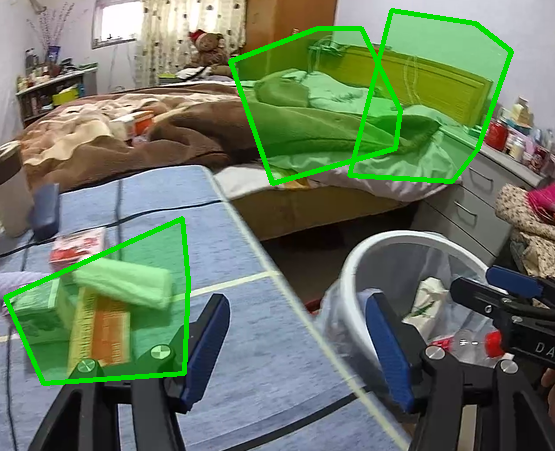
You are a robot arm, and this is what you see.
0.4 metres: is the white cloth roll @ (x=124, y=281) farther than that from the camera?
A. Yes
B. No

B

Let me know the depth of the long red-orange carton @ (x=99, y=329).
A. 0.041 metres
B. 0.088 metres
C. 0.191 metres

C

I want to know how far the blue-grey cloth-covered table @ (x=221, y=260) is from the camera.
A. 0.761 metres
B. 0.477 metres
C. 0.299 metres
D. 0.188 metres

C

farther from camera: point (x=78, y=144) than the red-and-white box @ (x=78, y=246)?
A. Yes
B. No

A

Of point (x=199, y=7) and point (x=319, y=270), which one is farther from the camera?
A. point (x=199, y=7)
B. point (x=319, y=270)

A

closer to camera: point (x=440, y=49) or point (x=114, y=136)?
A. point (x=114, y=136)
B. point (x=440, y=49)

A

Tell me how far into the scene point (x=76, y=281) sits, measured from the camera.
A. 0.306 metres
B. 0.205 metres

B

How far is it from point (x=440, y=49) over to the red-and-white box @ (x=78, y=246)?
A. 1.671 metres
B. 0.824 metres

A

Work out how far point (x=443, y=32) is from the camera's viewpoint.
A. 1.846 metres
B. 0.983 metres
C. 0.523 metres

B

